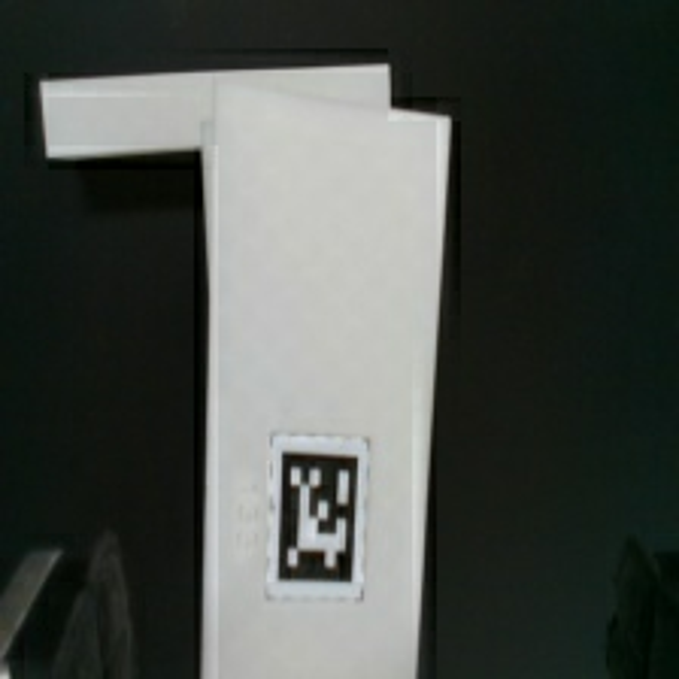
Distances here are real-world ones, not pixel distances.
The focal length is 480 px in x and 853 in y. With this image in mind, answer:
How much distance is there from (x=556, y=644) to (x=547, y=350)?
11.6 centimetres

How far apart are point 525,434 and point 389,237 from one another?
8.50 inches

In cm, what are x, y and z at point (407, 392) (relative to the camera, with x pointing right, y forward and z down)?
(1.8, 13.2, 0.9)

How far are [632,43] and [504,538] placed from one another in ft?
0.62

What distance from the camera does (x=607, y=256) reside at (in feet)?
1.00

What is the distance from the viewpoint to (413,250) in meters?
0.13

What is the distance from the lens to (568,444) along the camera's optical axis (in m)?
0.31

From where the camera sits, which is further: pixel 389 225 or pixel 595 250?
pixel 595 250

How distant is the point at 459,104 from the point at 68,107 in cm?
20.9

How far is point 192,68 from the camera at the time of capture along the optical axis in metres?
0.27

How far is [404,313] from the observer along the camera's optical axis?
0.430 feet

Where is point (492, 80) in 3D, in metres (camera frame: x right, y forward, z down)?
(0.088, 0.286, -0.085)

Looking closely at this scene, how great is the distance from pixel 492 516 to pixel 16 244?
0.30 m

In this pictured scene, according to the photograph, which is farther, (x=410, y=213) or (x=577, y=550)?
(x=577, y=550)

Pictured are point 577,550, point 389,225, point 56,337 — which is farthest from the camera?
point 577,550

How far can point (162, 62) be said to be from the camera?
0.863 feet

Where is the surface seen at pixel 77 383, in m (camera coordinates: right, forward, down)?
(-0.152, 0.275, 0.016)

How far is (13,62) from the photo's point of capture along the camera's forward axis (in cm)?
25.4

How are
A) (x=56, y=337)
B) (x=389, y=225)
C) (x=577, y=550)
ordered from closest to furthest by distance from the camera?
(x=389, y=225), (x=56, y=337), (x=577, y=550)

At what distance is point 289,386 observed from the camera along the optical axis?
0.13 m

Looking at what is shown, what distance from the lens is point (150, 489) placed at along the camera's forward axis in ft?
0.94

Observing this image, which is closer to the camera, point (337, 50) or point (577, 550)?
point (337, 50)

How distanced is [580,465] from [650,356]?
0.06m
